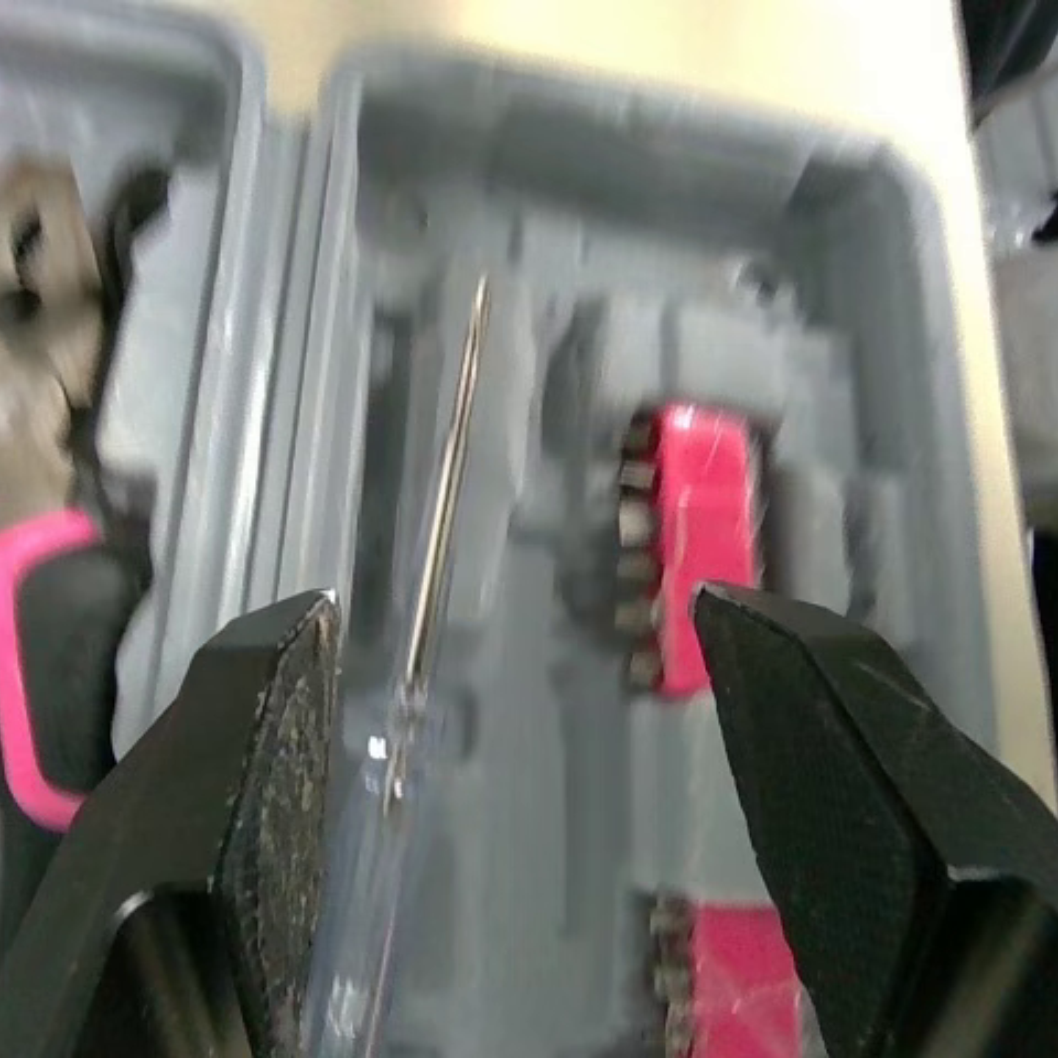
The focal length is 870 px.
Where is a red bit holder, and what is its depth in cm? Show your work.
Position in the image: (688, 479)
Edge pixels: (683, 695), (692, 404)
Span in pixels = √((692 - 683)² + (695 - 404)²) = 291 px
Real span ≈ 4.8 cm
Depth = focal length × real span / span in pixels = 870 × 4.8 / 291 = 14.4 cm
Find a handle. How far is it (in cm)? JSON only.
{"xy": [62, 594], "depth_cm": 11.9}
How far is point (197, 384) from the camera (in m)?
0.131
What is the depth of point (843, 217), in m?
0.166
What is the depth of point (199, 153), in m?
0.147
